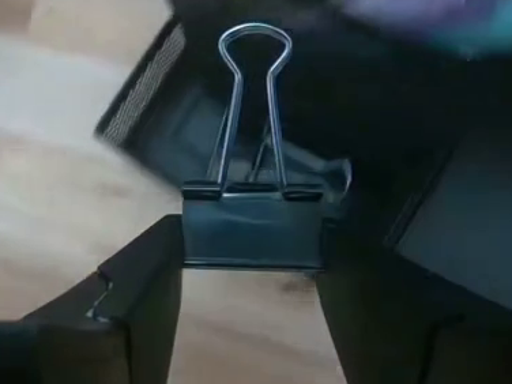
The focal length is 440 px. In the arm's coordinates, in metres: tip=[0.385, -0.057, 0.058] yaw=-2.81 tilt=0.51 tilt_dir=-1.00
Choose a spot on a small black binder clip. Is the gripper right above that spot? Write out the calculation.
Small black binder clip: at (252, 222)
Where the gripper would land: (249, 230)
Error right in the picture ≈ 0.001 m
Error up in the picture ≈ 0.003 m
Picture right, in the arm's axes = (cos(yaw), sin(yaw)) = (cos(-2.81), sin(-2.81)) = (-0.946, -0.326)
Picture up, in the arm's axes = (-sin(yaw), cos(yaw)) = (0.326, -0.946)
Move = error right * picture right + error up * picture up = 0.001 * (-0.946, -0.326) + 0.003 * (0.326, -0.946) = (0.000, -0.003) m
New position = tip + move = (0.385, -0.057) + (0.000, -0.003) = (0.385, -0.060) m
Length of the move = sqrt(0.000^2 + (-0.003)^2) = 0.003 m
Lined up (within 0.02 m)? 0.003 < 0.02, so yes
